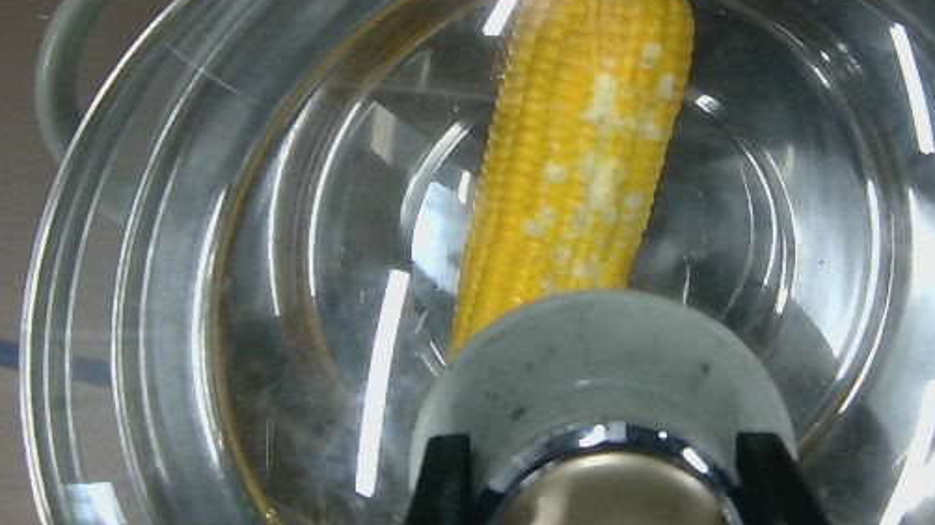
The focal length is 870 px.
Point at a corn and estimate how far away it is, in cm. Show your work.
Pixel: (598, 58)
Edge pixels: (488, 145), (657, 182)
Size in the image = sqrt((657 - 488)^2 + (182 - 145)^2) = 173 px
Real size ≈ 5.0 cm
Depth = focal length * real size / size in the image = 870 * 5.0 / 173 = 25.1 cm
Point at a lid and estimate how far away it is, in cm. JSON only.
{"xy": [893, 201], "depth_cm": 27.0}
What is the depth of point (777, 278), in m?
0.30
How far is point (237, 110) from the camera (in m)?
0.20
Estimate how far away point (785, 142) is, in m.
0.29
